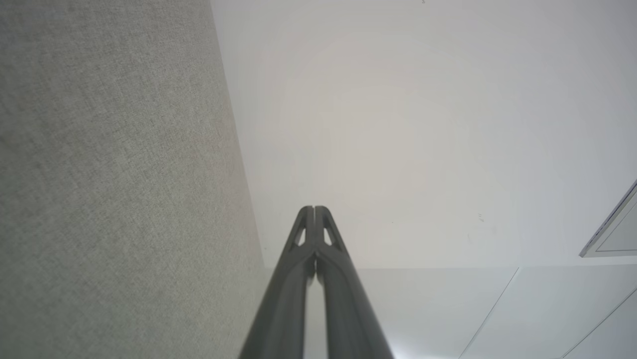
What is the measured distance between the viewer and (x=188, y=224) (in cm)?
23.8

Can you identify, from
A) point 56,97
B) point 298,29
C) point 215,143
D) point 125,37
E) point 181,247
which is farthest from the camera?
point 298,29

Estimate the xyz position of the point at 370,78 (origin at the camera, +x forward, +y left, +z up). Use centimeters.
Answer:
(43.1, -9.4, 20.0)

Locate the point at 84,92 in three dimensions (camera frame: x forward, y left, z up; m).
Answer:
(0.132, 0.133, 0.055)

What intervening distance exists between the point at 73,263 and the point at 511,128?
620 millimetres

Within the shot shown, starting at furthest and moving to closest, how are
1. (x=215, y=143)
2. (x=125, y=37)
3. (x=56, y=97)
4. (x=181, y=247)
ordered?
1. (x=215, y=143)
2. (x=181, y=247)
3. (x=125, y=37)
4. (x=56, y=97)

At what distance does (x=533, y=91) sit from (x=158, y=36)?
22.38 inches

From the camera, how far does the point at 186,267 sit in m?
0.235

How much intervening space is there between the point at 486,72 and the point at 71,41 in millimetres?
534

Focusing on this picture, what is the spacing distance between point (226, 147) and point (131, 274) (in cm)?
21.7

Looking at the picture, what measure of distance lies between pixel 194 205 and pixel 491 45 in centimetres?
51.9

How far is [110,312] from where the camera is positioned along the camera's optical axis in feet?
0.492

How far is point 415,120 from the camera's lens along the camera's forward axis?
46.0cm

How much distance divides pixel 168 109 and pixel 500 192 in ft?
2.042

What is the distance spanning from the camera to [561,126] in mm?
448

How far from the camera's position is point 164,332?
7.91 inches

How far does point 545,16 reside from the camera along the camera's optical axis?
372 millimetres

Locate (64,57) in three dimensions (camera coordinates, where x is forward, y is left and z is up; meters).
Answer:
(0.120, 0.134, 0.070)

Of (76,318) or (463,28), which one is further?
(463,28)

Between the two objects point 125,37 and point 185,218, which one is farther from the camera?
point 185,218

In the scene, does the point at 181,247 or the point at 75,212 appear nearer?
the point at 75,212

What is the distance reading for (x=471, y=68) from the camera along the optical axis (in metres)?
0.412

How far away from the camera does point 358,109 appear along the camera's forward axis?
460mm
